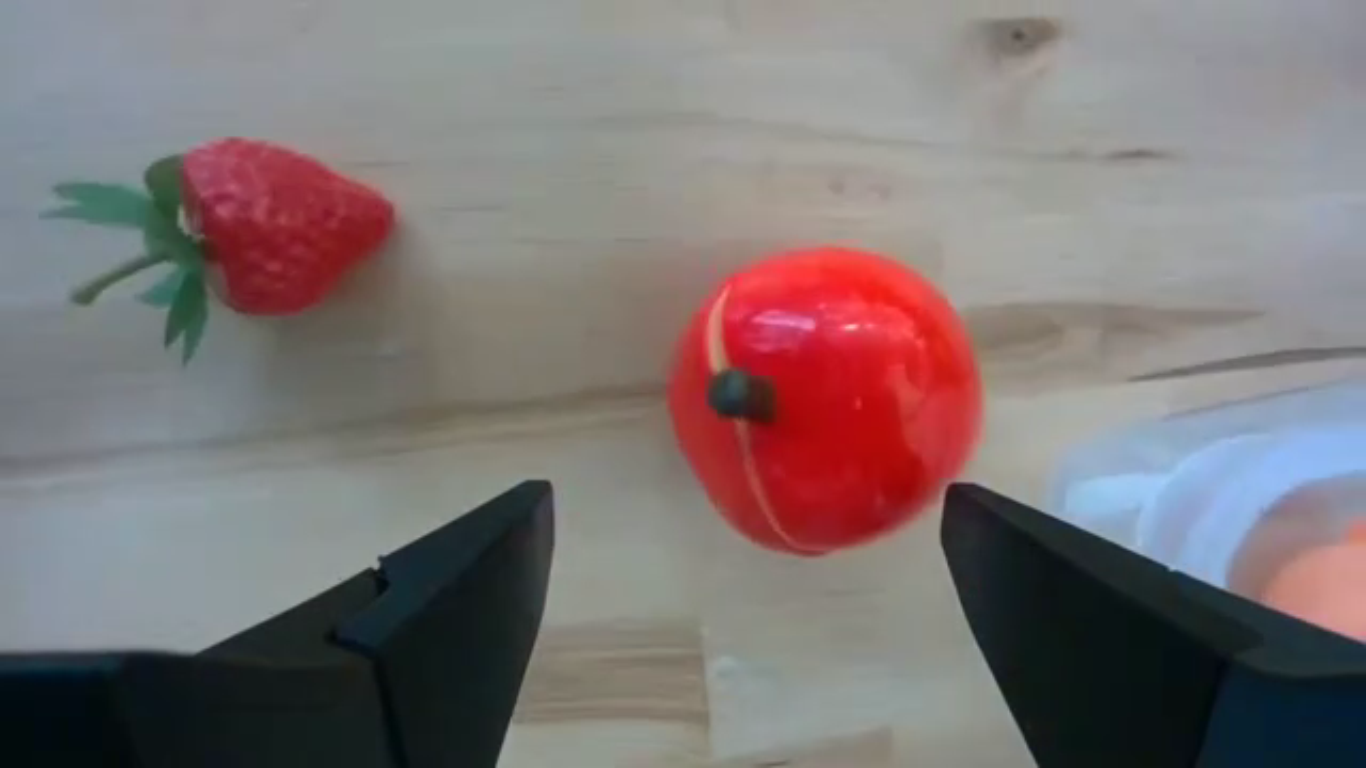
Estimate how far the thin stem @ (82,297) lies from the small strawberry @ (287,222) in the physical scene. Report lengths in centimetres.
Approx. 5.9 centimetres.
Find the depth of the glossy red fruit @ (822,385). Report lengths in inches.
Approx. 4.5 inches.
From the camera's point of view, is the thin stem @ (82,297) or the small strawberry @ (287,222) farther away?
The thin stem.
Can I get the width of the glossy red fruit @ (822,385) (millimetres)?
Approx. 58 millimetres.
